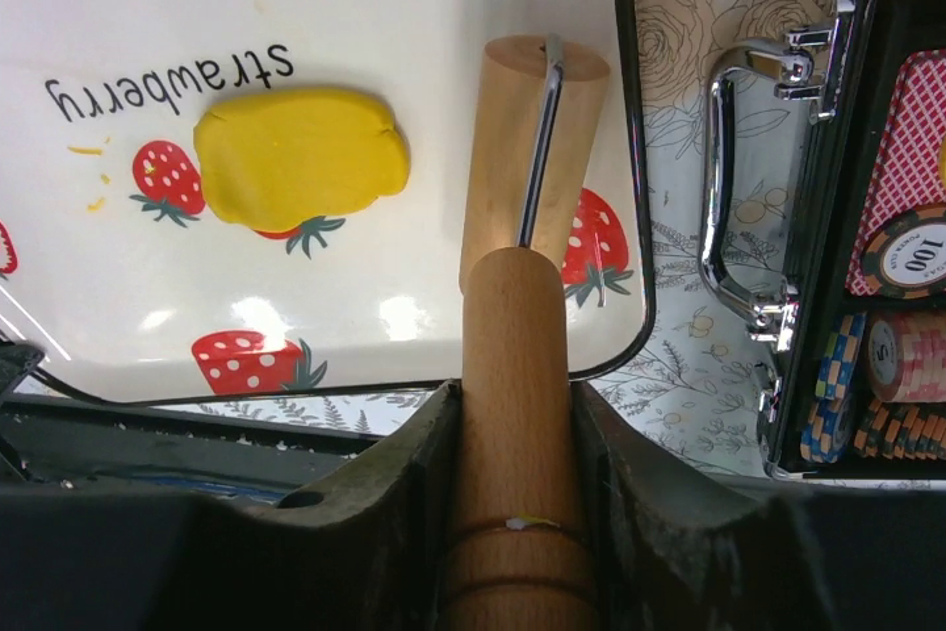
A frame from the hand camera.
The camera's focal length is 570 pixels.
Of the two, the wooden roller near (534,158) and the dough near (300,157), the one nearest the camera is the wooden roller.
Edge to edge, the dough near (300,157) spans 5.4 centimetres.
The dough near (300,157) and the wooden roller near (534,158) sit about 11.2 centimetres from each other.
